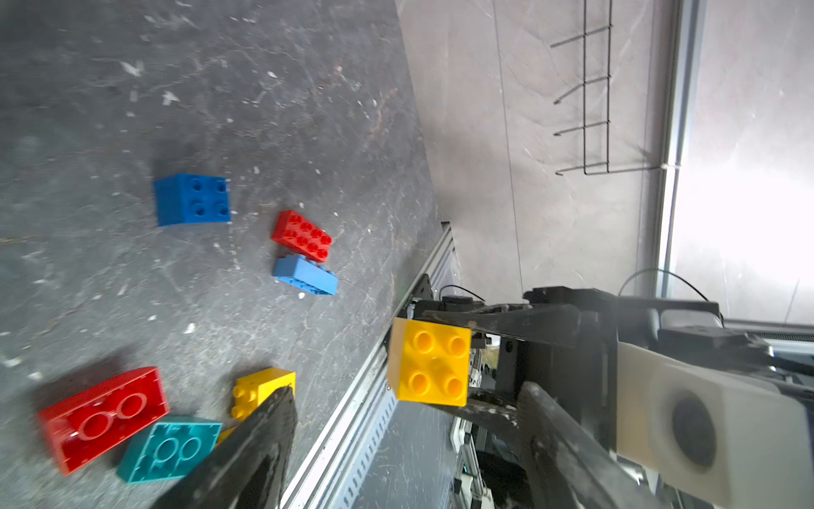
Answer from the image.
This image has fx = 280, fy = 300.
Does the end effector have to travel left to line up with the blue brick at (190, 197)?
Yep
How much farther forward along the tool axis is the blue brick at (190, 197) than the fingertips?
131 millimetres
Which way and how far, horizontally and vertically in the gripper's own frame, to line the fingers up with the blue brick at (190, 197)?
Left 152 millimetres, up 24 millimetres
